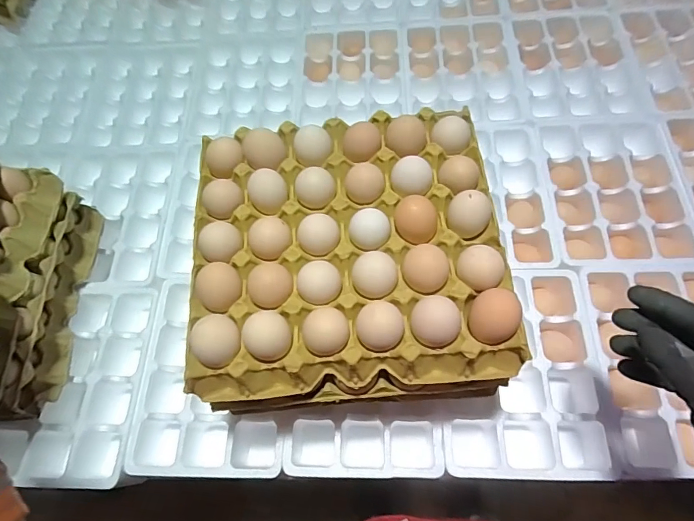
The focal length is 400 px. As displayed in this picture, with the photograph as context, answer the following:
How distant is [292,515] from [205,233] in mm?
1101

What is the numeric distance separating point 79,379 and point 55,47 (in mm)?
629

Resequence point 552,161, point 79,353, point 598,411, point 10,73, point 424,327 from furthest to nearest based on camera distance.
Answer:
point 10,73 > point 552,161 > point 79,353 > point 598,411 > point 424,327

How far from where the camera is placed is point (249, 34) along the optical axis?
29.74 inches

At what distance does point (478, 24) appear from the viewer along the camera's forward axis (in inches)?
28.39

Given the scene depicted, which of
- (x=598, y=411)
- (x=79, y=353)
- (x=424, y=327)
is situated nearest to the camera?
(x=424, y=327)

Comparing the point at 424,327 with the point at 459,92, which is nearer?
the point at 424,327

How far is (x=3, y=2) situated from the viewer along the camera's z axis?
74.6 cm

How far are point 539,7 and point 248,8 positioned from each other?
0.545m

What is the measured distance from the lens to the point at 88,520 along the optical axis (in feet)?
3.542

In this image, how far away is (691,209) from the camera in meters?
0.554

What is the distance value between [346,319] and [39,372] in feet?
1.342

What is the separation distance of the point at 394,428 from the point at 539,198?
1.242 ft

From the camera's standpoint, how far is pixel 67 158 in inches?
25.53

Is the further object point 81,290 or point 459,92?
point 459,92

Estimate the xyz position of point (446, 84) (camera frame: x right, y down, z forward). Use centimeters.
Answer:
(16.7, -29.6, 67.7)

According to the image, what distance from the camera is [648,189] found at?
22.90 inches

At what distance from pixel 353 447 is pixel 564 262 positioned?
36.7 centimetres

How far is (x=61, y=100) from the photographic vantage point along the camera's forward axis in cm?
70.3

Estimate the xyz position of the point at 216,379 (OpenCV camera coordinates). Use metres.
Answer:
(-0.116, 0.105, 0.357)

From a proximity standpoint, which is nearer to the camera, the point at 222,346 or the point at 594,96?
the point at 222,346

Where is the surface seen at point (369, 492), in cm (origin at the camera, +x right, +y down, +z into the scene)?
(6.4, 66.0, 114.5)

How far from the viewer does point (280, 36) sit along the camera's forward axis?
74.4 cm
